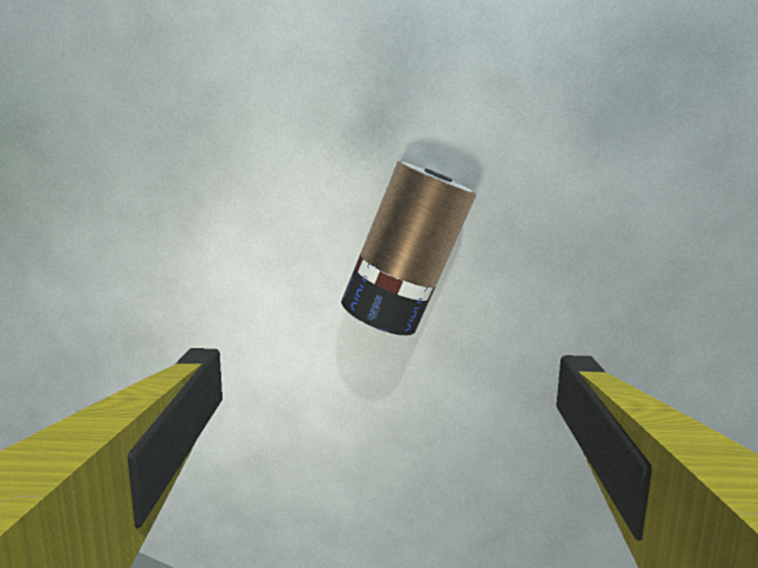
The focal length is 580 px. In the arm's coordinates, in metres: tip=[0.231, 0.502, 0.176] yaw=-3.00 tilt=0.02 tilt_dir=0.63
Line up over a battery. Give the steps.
Battery: at (406, 249)
Where the gripper would land: (394, 268)
Gap right in the picture ≈ 0.005 m
Gap up in the picture ≈ 0.008 m
Picture right, in the arm's axes = (cos(yaw), sin(yaw)) = (cos(-3.00), sin(-3.00)) = (-0.990, -0.141)
Picture up, in the arm's axes = (-sin(yaw), cos(yaw)) = (0.141, -0.990)
Move = gap right · picture right + gap up · picture up = 0.005 · (-0.990, -0.141) + 0.008 · (0.141, -0.990) = (-0.004, -0.009) m
Goal = tip + move = (0.231, 0.502) + (-0.004, -0.009) = (0.227, 0.493) m
Distance to move = √((-0.004)² + (-0.009)²) = 0.010 m
Lined up before the move (within 0.02 m)? 0.010 < 0.02, so yes
